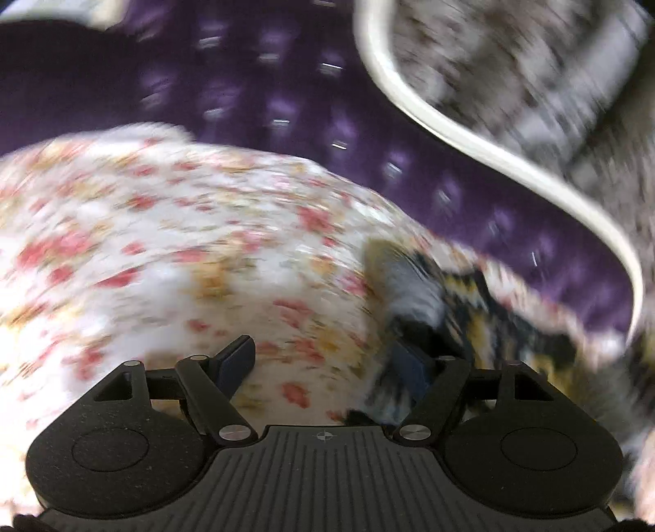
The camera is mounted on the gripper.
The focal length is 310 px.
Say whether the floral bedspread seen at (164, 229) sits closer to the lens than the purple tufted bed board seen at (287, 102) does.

Yes.

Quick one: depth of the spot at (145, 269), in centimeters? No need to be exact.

14cm, roughly.

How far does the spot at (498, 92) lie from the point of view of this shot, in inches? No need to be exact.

Roughly 15in from the viewpoint.

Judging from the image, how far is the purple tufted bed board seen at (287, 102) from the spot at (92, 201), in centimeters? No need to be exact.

That's roughly 33cm.

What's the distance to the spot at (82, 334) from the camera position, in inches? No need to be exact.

The depth is 4in.

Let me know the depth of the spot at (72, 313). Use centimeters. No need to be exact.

Approximately 11cm.

